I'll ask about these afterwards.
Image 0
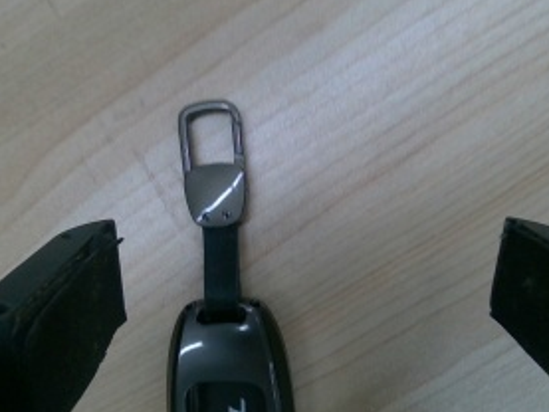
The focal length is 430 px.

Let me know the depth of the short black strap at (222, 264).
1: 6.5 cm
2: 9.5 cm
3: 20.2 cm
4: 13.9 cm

4: 13.9 cm

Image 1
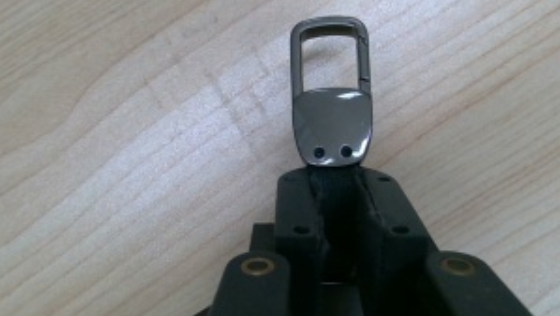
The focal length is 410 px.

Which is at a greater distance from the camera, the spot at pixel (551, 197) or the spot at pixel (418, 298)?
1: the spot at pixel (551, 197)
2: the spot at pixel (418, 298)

1: the spot at pixel (551, 197)

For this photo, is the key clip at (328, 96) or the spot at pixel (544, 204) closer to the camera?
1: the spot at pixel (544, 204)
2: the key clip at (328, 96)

2: the key clip at (328, 96)

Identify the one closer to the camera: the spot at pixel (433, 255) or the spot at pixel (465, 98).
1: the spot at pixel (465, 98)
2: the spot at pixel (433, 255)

2: the spot at pixel (433, 255)

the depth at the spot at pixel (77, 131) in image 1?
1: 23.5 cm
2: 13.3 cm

2: 13.3 cm

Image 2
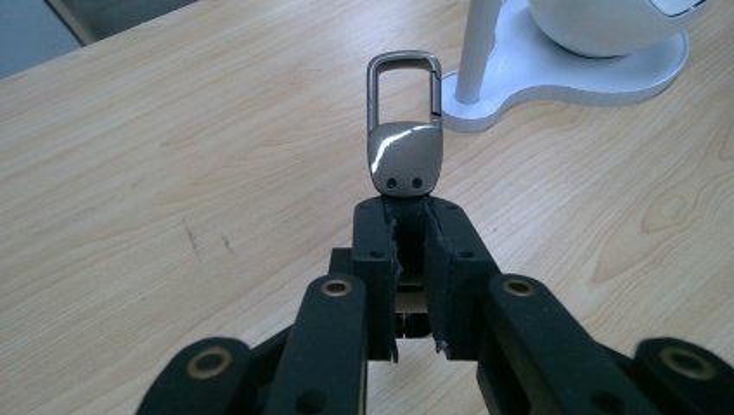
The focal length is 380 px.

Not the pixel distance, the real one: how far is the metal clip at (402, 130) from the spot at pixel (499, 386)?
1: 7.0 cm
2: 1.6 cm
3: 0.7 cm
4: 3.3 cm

1: 7.0 cm

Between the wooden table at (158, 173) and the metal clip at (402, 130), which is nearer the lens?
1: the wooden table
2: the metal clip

2: the metal clip

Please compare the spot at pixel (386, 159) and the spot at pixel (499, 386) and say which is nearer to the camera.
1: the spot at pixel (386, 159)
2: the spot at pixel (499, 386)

2: the spot at pixel (499, 386)

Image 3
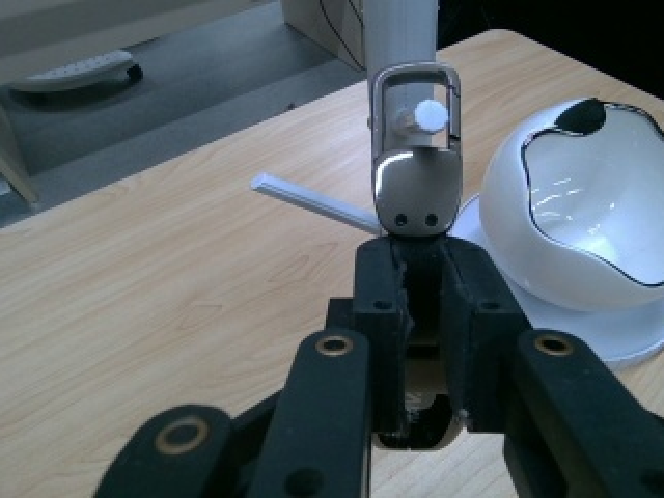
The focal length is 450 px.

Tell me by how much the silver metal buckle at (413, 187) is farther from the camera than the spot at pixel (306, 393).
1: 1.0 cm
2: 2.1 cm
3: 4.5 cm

3: 4.5 cm

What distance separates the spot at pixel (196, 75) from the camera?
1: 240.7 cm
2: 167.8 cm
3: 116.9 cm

2: 167.8 cm

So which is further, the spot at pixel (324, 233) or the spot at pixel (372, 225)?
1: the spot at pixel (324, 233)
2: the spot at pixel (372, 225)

1: the spot at pixel (324, 233)

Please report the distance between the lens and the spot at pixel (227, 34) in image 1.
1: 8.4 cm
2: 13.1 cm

2: 13.1 cm

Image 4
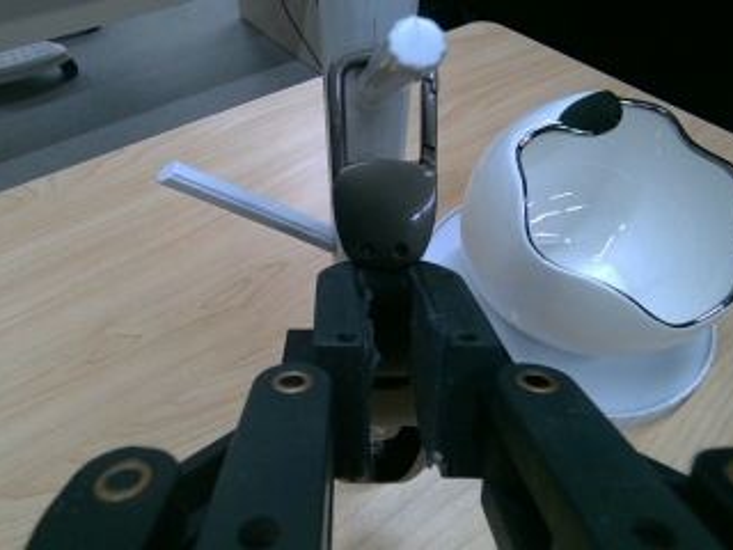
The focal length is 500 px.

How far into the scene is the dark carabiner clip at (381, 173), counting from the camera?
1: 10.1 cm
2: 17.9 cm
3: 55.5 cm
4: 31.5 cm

1: 10.1 cm

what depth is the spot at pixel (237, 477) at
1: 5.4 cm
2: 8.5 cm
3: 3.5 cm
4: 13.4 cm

1: 5.4 cm

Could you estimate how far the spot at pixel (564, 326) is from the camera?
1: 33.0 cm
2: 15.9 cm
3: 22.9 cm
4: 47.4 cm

3: 22.9 cm

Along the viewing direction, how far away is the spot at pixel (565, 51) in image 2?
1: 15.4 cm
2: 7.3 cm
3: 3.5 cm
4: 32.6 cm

4: 32.6 cm

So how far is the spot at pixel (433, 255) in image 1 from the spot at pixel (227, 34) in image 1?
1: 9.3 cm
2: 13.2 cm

1: 9.3 cm

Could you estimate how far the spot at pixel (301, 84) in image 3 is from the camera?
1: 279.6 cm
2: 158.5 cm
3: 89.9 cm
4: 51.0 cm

2: 158.5 cm

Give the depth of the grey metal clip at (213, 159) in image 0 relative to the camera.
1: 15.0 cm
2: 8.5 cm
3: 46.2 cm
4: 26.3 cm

1: 15.0 cm

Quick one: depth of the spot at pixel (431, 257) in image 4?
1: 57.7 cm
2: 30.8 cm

2: 30.8 cm

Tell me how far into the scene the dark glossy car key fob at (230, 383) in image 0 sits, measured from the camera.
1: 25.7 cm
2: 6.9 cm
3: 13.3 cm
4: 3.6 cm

3: 13.3 cm

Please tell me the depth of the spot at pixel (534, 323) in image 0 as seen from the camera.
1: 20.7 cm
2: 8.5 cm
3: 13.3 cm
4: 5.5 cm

2: 8.5 cm

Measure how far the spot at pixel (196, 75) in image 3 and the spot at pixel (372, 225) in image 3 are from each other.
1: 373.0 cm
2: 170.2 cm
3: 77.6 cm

2: 170.2 cm

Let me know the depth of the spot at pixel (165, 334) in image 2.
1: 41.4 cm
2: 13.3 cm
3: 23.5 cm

3: 23.5 cm

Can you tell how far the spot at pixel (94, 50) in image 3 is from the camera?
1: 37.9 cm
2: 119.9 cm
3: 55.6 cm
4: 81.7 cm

2: 119.9 cm

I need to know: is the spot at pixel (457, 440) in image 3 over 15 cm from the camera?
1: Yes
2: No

1: Yes

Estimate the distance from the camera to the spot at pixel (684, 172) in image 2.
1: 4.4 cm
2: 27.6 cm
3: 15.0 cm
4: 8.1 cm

2: 27.6 cm

